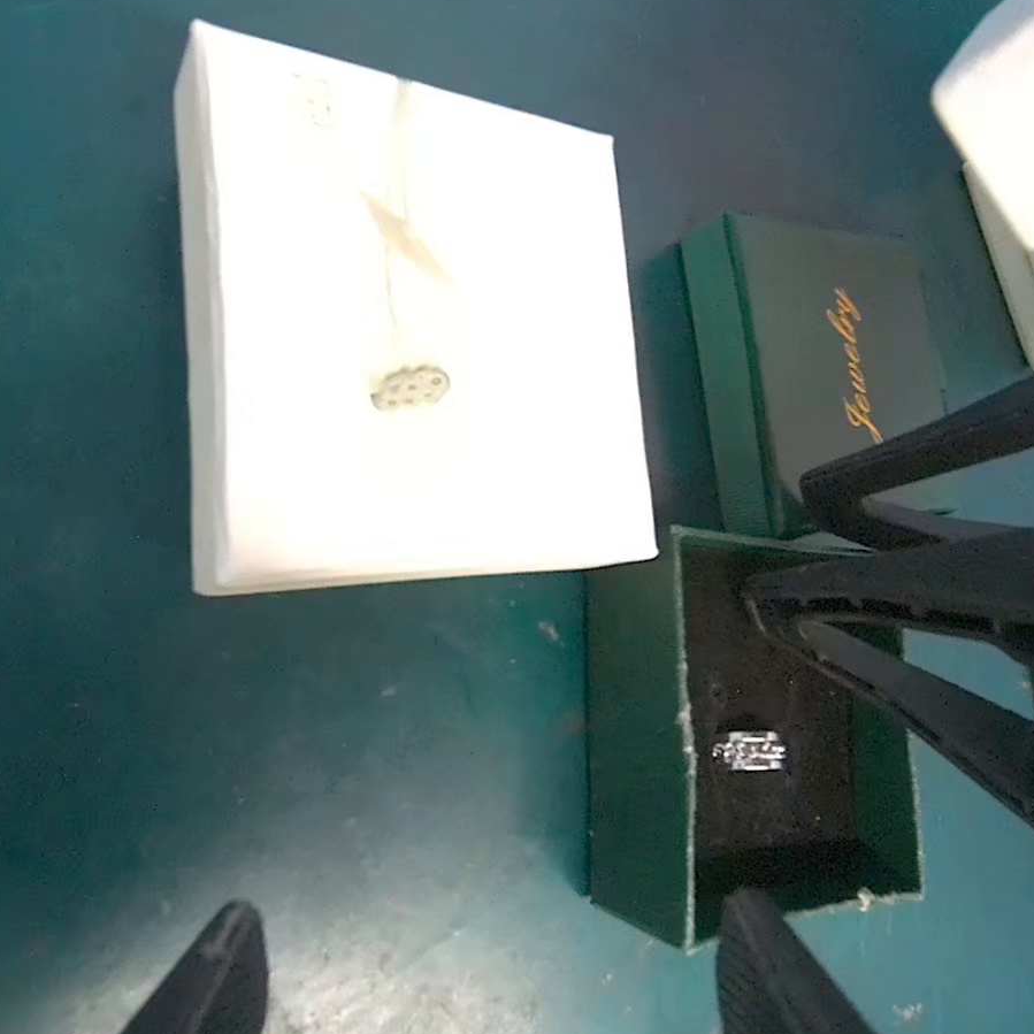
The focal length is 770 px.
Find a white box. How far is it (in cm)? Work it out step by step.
Pixel: (411, 360)
Edges: (400, 81), (425, 577)
Apparent size = √((425 − 400)² + (577 − 81)²) = 497 px
True size ≈ 8.5 cm
Depth = focal length × true size / apparent size = 770 × 8.5 / 497 = 13.2 cm
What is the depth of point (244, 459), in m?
0.119
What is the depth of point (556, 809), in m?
0.177
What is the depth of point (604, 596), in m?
0.183
